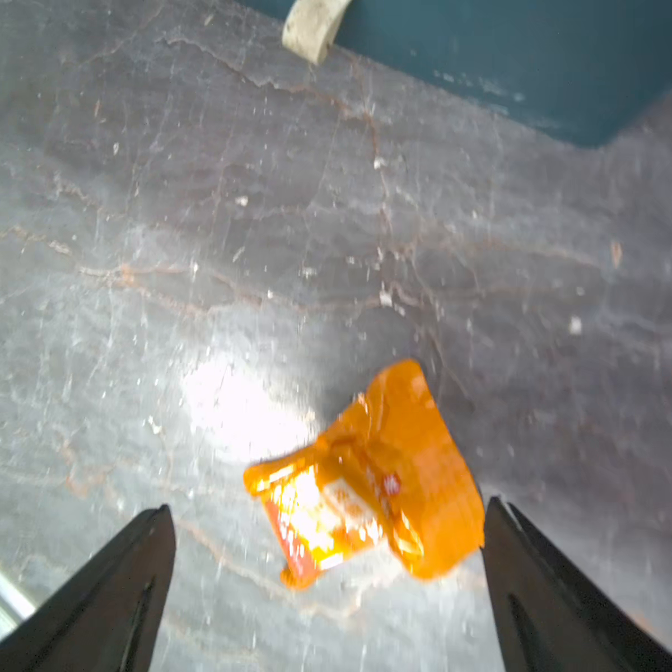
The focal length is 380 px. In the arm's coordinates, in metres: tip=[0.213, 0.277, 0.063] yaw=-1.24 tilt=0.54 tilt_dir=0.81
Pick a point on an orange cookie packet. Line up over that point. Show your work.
Orange cookie packet: pixel (381, 481)
Spot straight below the gripper: (355, 480)
Error right in the picture ≈ 0.009 m
Error up in the picture ≈ 0.000 m
Picture right, in the arm's axes = (cos(yaw), sin(yaw)) = (cos(-1.24), sin(-1.24)) = (0.325, -0.946)
Picture up, in the arm's axes = (-sin(yaw), cos(yaw)) = (0.946, 0.325)
Move = error right × picture right + error up × picture up = 0.009 × (0.325, -0.946) + 0.000 × (0.946, 0.325) = (0.003, -0.009) m
Goal = tip + move = (0.213, 0.277) + (0.003, -0.009) = (0.216, 0.268) m
Length of the move = √(0.003² + (-0.009)²) = 0.009 m
Lined up already (within 0.02 m)? 0.009 < 0.02, so yes
